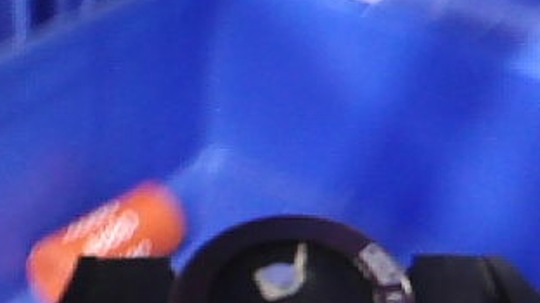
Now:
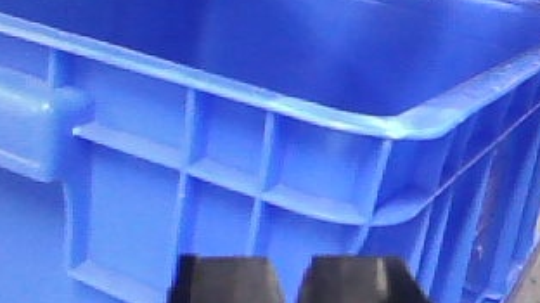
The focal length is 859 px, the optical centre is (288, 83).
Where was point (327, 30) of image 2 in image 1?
[369, 76]
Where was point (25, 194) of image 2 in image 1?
out of view
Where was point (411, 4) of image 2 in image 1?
[474, 63]
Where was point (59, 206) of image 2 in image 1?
out of view
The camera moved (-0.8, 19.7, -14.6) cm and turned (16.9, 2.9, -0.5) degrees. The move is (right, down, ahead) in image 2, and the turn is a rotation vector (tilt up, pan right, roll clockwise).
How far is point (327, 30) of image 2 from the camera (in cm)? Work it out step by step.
Match in image 1: (369, 76)
Lens distortion: small
With the camera's turn undone = (369, 76) rotated by (-16.9, -2.9, 0.5) degrees = (326, 337)
Parallax in y = 337 − 30 = 307 px
Pixels from centre = 337 − 83 = 254 px
Depth = (focal length × move down − pixels from centre × move ahead) ÷ parallax = (859 × 19.7 − 254 × (-14.6)) ÷ 307 = (16922.3 − (-3708.4)) ÷ 307 = 20630.7 ÷ 307 = 67.2 cm
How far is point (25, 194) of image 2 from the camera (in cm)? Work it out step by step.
Match in image 1: out of view, so can't triangulate
Estimated depth ≈ 29.5 cm
